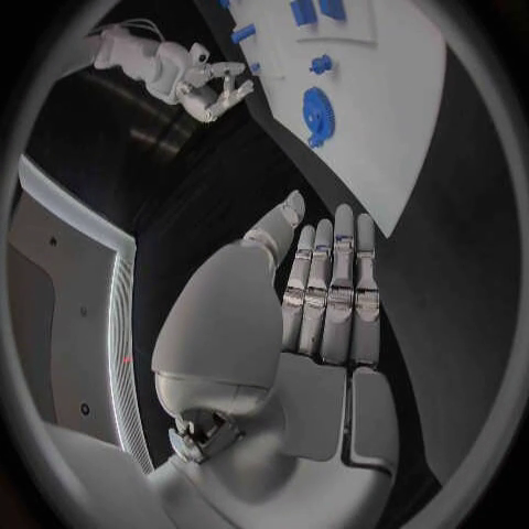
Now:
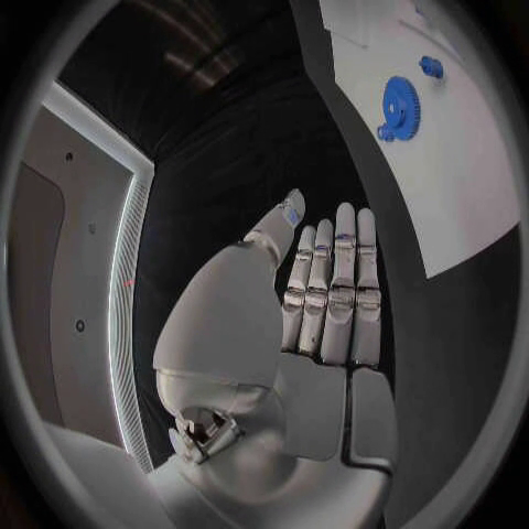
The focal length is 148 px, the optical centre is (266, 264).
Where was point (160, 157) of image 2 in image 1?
[139, 230]
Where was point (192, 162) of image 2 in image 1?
[170, 228]
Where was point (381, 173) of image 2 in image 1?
[327, 177]
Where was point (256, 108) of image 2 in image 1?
[219, 163]
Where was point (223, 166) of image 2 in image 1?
[198, 225]
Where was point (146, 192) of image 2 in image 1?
[130, 267]
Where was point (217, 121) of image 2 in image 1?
[187, 184]
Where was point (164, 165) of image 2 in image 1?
[145, 237]
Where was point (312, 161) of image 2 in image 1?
[277, 194]
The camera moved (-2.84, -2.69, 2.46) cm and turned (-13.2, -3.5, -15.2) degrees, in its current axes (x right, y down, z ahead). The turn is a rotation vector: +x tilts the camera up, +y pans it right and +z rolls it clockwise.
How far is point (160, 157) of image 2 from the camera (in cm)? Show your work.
In image 1: (139, 230)
Lens distortion: too large to triangulate
Depth ≈ 118.7 cm
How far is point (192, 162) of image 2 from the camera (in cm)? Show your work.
In image 1: (170, 228)
Lens distortion: too large to triangulate
Depth ≈ 100.5 cm
